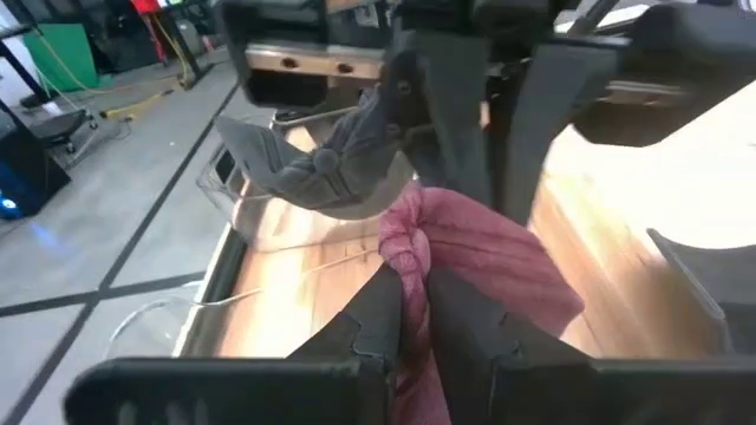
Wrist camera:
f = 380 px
- the grey cloth at 295,176 left or right of hand: Left
